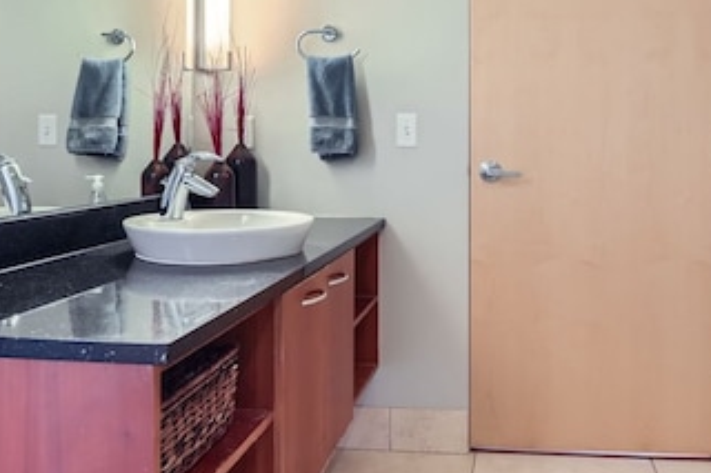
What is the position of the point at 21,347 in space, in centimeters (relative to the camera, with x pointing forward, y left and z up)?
(102, 44, -14)

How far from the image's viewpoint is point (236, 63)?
238 centimetres

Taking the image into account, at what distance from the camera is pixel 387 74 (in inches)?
89.2

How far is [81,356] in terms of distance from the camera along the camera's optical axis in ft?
3.26

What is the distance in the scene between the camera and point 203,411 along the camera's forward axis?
1312 mm

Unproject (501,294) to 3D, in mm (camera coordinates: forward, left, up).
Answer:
(2281, -503, -192)

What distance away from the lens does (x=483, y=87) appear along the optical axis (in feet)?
7.19

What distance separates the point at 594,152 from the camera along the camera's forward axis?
214 centimetres

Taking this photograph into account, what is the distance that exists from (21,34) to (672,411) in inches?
85.3

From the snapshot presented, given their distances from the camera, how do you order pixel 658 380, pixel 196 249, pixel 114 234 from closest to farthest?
pixel 196 249, pixel 114 234, pixel 658 380

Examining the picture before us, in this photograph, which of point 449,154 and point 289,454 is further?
point 449,154

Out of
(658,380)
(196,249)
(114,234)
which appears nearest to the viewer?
(196,249)

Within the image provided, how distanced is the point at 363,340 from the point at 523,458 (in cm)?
67

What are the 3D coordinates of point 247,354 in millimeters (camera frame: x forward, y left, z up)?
(1473, 210, -233)

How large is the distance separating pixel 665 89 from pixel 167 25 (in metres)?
1.61

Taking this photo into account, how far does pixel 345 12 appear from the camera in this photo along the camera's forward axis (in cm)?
227

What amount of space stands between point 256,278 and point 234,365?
18 cm

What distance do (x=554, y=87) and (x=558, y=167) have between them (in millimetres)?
270

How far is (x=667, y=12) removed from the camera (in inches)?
79.4

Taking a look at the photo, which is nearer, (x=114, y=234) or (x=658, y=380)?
(x=114, y=234)

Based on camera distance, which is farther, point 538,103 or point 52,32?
point 538,103

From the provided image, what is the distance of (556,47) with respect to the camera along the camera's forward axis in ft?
6.94

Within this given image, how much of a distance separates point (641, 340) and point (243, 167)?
146cm
